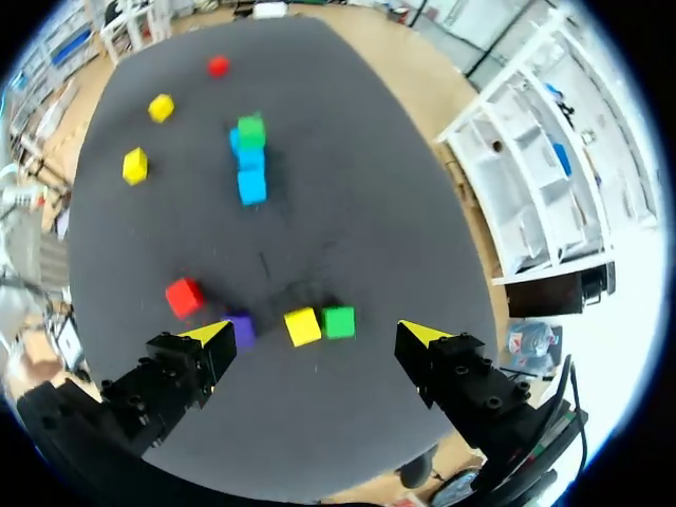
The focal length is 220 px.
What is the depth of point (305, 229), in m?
0.271
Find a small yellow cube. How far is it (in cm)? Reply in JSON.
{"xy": [137, 176], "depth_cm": 22.4}
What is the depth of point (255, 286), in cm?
24.3
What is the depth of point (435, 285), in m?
0.293
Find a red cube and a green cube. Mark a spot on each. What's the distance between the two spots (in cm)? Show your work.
Red cube: at (184, 296), depth: about 19.5 cm
Green cube: at (339, 319), depth: about 22.4 cm
Offset across the image: about 16.2 cm
Depth offset = 22.4 - 19.5 = 2.9 cm
Distance = sqrt(offset across the image^2 + depth offset^2) = sqrt(16.2^2 + 2.9^2) = 16.5 cm
